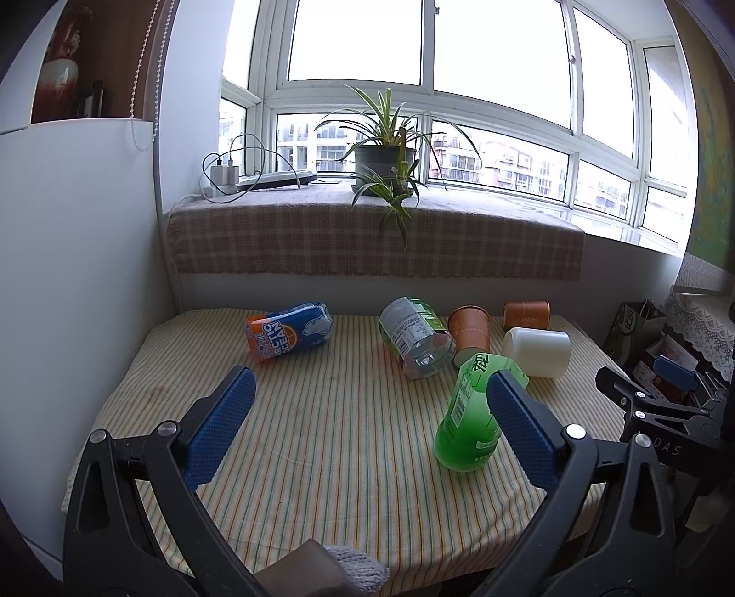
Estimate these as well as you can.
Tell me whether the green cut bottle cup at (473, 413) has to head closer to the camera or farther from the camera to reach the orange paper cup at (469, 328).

Farther

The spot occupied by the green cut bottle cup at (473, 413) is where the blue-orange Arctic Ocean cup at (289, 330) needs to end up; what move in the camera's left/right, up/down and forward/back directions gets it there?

Right: 7.7 inches; down: 1.8 inches; back: 6.9 inches

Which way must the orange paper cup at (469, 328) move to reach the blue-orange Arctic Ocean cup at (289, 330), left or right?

Left

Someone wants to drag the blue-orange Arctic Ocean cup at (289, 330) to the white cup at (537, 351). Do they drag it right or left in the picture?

Right

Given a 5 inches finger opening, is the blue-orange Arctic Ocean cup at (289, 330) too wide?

No

